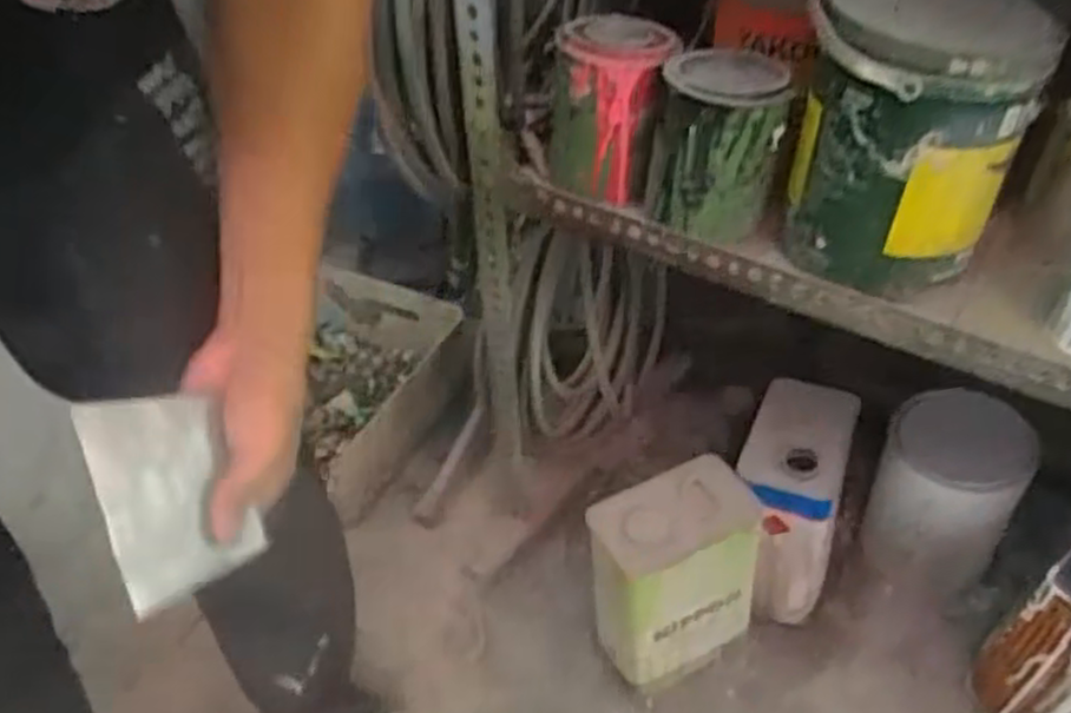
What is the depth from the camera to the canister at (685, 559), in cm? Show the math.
Opposite edges: (675, 467), (675, 679)
Actual size across the line of sight ≈ 23.0 cm
Apparent size = 679 - 467 = 212 px
Focal length ≈ 900 px
Distance from the camera = focal length × actual size / apparent size = 900 × 23.0 / 212 = 97.6 cm
